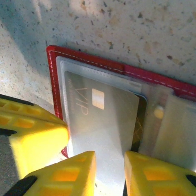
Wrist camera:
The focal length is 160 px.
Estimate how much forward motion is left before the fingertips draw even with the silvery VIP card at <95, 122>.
14 mm.

